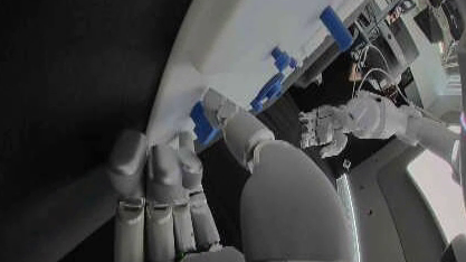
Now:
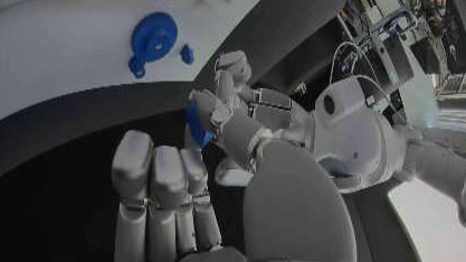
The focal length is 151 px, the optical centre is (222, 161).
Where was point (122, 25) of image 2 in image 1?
[264, 81]
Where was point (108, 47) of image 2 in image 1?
[251, 94]
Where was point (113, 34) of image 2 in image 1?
[258, 86]
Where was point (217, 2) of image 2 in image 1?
[300, 57]
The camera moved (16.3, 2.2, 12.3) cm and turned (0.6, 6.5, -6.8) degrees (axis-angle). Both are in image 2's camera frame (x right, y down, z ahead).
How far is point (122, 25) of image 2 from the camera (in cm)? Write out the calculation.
In image 1: (264, 81)
Lens distortion: too large to triangulate
Depth by eye ≈ 11.6 cm
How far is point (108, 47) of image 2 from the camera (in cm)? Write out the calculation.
In image 1: (251, 94)
Lens distortion: too large to triangulate
Depth by eye ≈ 12.6 cm
